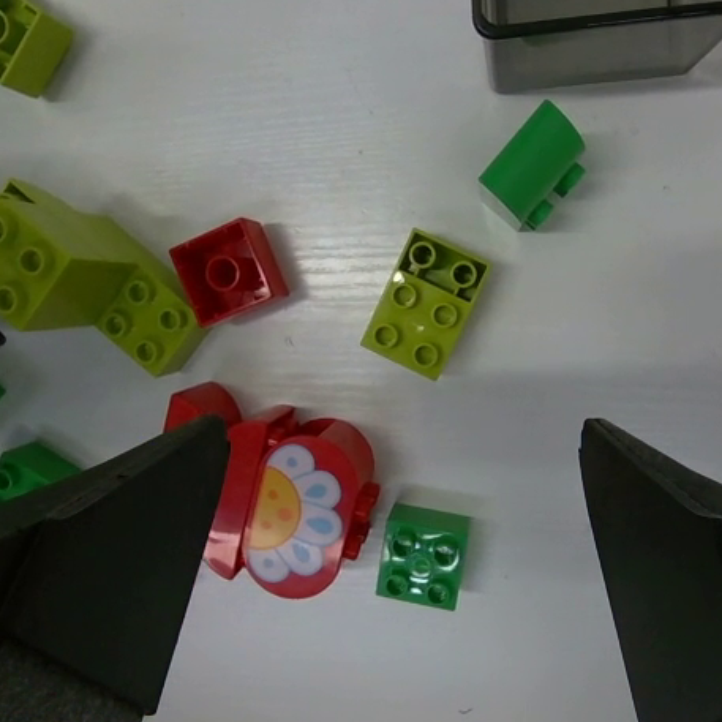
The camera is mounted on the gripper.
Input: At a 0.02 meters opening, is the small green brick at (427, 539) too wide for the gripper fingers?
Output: Yep
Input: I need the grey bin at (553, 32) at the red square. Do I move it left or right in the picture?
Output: left
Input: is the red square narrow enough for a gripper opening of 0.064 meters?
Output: Yep
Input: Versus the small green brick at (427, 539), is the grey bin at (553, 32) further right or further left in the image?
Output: right
